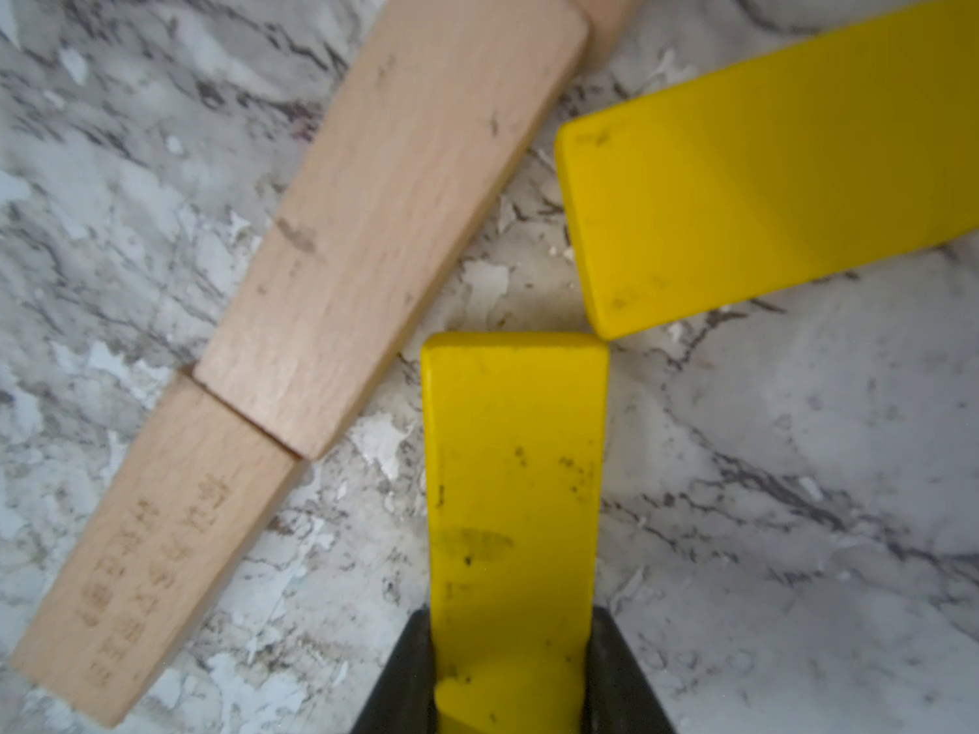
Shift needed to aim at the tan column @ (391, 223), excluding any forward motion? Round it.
2 centimeters to the left; 8 centimeters up
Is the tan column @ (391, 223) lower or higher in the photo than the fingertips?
higher
